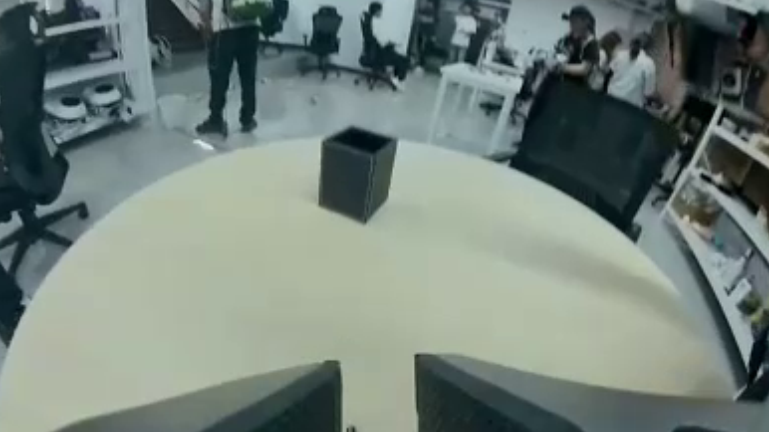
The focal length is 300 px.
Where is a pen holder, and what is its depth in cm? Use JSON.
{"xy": [357, 158], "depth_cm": 41.8}
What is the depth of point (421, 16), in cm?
502.7
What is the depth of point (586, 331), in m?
0.332
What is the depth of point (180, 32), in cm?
472.5
